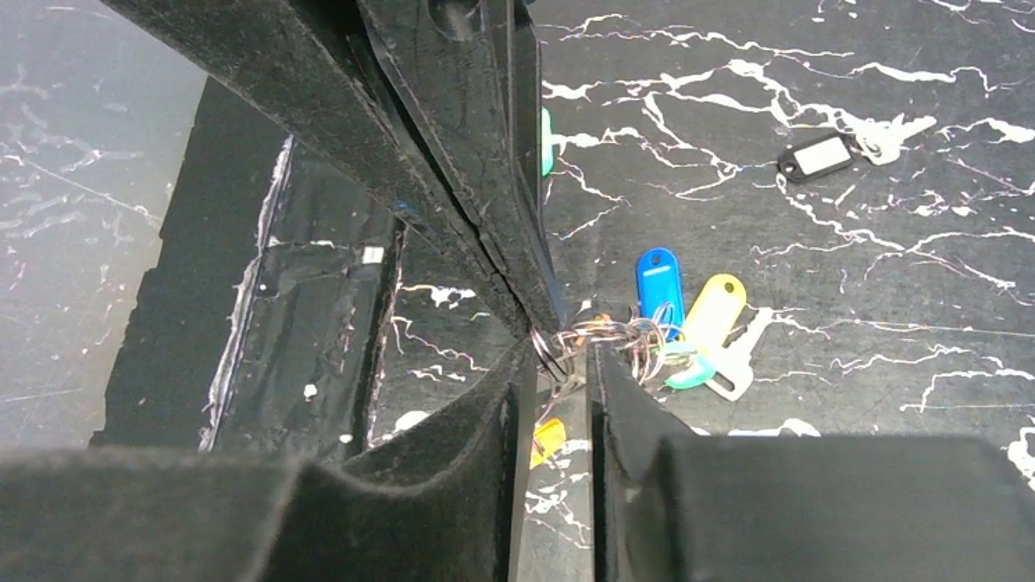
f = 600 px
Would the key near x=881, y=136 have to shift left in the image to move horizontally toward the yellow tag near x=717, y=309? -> yes
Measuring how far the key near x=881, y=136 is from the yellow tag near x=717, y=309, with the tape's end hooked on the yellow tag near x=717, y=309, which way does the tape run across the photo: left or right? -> right
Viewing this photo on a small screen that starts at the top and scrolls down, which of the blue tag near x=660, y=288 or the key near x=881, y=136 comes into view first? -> the key
